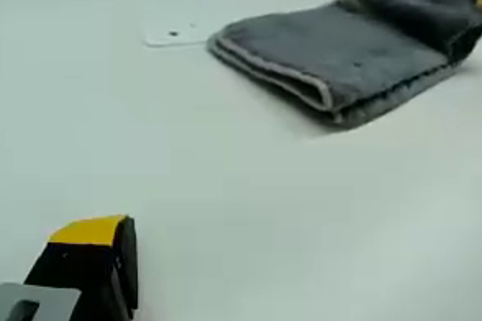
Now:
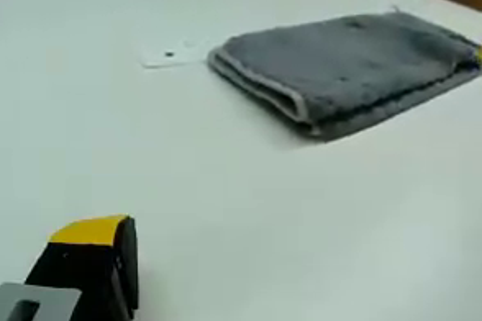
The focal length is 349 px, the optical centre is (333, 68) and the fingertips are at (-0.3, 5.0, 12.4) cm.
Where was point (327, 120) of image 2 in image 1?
[349, 108]
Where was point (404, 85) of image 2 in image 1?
[416, 72]
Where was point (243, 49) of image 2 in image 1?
[250, 35]
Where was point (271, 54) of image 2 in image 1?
[281, 40]
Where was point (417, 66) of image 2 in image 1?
[426, 53]
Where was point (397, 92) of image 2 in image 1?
[409, 78]
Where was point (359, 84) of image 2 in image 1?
[379, 71]
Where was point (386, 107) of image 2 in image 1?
[399, 93]
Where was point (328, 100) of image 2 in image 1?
[353, 88]
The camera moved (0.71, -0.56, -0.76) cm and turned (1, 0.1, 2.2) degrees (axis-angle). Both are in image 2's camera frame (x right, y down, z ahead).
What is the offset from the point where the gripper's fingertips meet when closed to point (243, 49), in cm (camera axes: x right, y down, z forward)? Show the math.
In image 1: (250, 35)
Lens distortion: small
Without the rotation = (250, 35) rotated by (-1, -0.1, -2.2) degrees = (248, 44)
Parallax in x = 248 - 243 = 5 px, too small to triangulate
Depth by eye ≈ 30.6 cm
Right of the camera ≈ -8.1 cm
Down from the camera ≈ -1.7 cm
From the fingertips = (right, down, depth) - fingertips = (-8.1, -1.7, 30.6) - (-0.3, 5.0, 12.4) = (-7.8, -6.7, 18.2) cm
Would the fingertips close on that exact spot? no
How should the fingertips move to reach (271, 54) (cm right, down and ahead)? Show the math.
In image 1: (281, 40)
Lens distortion: small
Without the rotation = (281, 40) rotated by (-1, -0.1, -2.2) degrees = (280, 48)
Parallax in x = 280 - 271 = 9 px, too small to triangulate
Depth by eye ≈ 30.1 cm
Right of the camera ≈ -5.5 cm
Down from the camera ≈ -1.2 cm
From the fingertips = (right, down, depth) - fingertips = (-5.5, -1.2, 30.1) - (-0.3, 5.0, 12.4) = (-5.2, -6.2, 17.7) cm
Would the fingertips close on that exact spot? no
